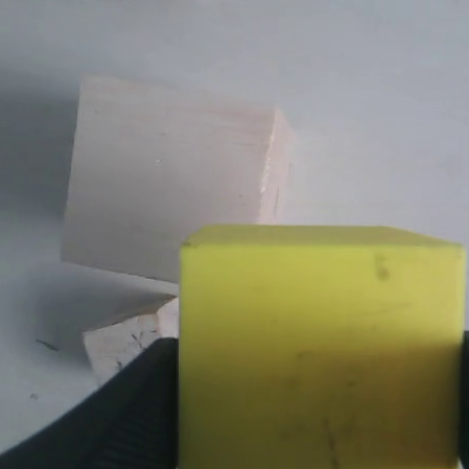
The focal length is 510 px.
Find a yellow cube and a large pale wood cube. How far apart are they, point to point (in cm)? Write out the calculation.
Yellow cube: at (323, 333), depth ≈ 9.7 cm
Large pale wood cube: at (171, 161), depth ≈ 20.8 cm
Gap in the image plane ≈ 7.5 cm
Depth gap = 20.8 − 9.7 = 11.1 cm
Distance = √(gap in the image plane² + depth gap²) = √(7.5² + 11.1²) = 13.4 cm
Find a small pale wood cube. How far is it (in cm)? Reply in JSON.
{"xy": [118, 342], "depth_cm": 25.9}
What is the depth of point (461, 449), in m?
0.10
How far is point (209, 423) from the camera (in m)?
0.10
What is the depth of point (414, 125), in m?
0.28
